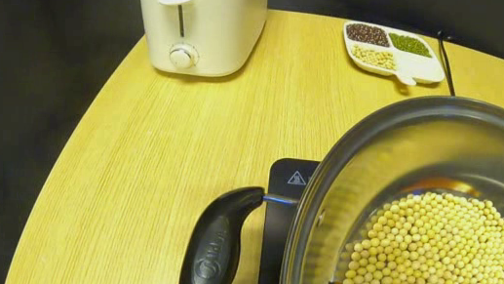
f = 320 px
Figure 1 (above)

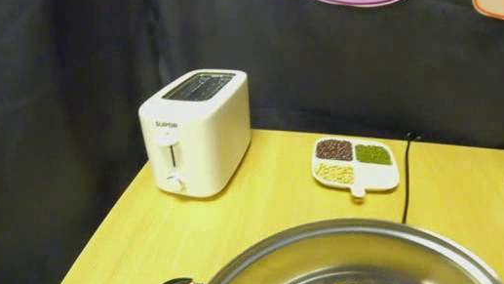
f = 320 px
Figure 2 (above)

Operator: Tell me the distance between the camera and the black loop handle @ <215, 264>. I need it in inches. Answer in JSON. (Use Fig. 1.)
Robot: {"result_in": 4.7}
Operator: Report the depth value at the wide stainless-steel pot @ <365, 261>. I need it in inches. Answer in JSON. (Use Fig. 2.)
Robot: {"result_in": 10.7}
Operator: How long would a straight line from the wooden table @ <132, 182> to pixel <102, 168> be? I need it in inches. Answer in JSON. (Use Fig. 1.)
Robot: {"result_in": 1.6}
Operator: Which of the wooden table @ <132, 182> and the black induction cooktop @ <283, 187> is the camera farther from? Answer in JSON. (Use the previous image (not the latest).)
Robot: {"result": "wooden table"}
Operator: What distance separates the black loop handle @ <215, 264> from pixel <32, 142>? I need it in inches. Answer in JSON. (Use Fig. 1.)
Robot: {"result_in": 13.5}
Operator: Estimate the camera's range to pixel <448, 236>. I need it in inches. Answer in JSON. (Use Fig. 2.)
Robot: {"result_in": 15.5}
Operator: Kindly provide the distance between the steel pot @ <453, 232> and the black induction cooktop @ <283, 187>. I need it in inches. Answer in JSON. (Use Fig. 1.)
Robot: {"result_in": 5.4}
